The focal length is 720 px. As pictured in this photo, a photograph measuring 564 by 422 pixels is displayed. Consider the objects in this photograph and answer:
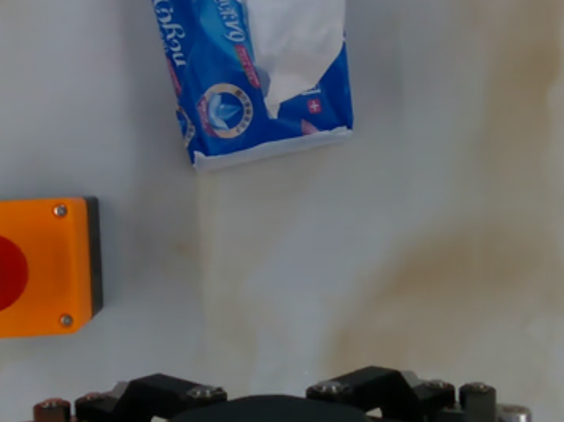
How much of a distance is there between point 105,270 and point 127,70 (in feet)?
0.399

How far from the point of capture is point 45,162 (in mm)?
431

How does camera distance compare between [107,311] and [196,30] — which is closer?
[196,30]

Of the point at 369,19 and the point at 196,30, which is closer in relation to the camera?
the point at 196,30

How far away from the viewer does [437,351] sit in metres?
0.434

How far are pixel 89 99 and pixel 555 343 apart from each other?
31.5 centimetres

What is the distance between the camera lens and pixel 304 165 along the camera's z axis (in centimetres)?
43.2

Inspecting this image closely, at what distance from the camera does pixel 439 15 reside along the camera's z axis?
0.430m

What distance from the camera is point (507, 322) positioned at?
1.425 feet

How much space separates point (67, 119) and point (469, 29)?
247mm

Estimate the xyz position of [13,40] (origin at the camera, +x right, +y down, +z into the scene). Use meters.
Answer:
(-0.161, -0.102, 0.427)

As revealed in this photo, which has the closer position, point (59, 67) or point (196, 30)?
point (196, 30)

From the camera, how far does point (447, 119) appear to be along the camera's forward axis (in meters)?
0.432

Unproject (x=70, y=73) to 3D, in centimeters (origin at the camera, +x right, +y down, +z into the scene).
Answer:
(-12.7, -8.3, 42.9)

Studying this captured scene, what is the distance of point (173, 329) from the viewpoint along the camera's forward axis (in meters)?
0.435

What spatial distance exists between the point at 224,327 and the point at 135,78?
0.160 meters

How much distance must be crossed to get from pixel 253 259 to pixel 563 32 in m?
0.230

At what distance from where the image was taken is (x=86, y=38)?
0.428 metres

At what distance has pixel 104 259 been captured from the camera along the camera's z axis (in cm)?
43.3

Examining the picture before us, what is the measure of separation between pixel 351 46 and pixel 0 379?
291mm

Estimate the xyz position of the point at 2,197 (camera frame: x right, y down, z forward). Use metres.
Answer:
(-0.169, -0.008, 0.432)
